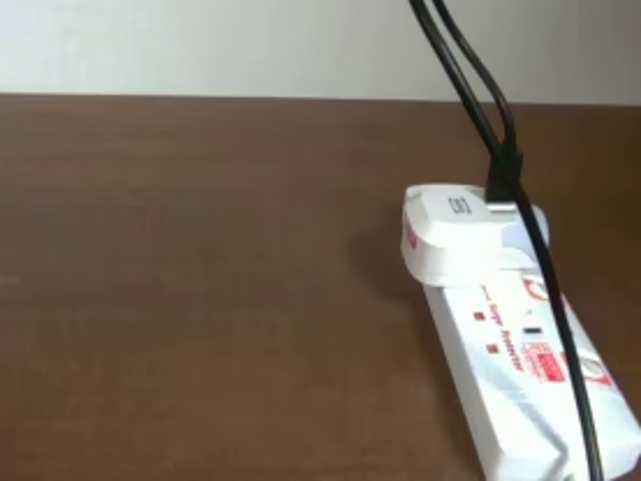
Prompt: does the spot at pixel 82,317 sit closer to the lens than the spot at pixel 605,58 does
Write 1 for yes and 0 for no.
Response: 1

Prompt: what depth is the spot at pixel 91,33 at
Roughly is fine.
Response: about 23 inches

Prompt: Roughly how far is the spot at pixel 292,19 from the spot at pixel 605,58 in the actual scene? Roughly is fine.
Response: about 11 inches

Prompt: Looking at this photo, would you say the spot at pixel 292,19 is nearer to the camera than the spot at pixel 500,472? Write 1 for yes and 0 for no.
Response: 0

